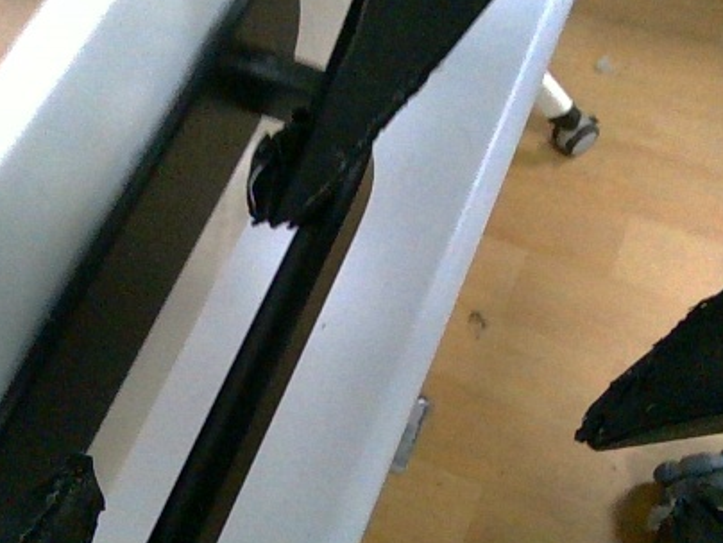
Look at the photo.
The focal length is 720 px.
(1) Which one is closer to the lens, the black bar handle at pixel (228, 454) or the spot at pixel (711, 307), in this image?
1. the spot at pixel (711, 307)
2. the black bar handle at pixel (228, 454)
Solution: 2
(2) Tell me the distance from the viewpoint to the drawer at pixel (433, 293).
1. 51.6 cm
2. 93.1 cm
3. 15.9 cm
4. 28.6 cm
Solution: 4
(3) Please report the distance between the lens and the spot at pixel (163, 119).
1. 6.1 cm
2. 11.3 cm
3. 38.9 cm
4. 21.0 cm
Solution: 2
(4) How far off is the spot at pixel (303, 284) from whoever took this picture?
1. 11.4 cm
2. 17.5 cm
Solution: 1
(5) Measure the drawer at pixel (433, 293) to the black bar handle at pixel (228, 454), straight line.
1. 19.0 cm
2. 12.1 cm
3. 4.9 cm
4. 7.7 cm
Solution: 1
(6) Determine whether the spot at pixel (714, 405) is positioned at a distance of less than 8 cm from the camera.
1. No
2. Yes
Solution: 1
